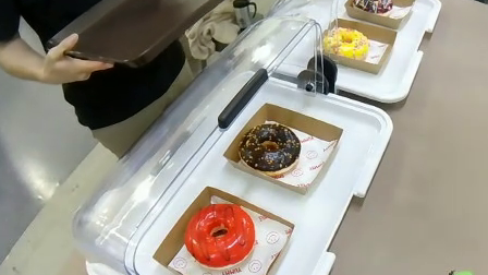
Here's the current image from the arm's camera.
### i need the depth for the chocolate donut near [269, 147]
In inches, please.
Approximately 23.2in.

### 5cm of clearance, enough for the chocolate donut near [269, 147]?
No.

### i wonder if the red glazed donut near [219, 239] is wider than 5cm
Yes.

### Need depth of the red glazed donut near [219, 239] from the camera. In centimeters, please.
Approximately 48.7cm.

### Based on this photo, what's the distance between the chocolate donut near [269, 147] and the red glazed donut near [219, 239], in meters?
Approximately 0.169m.

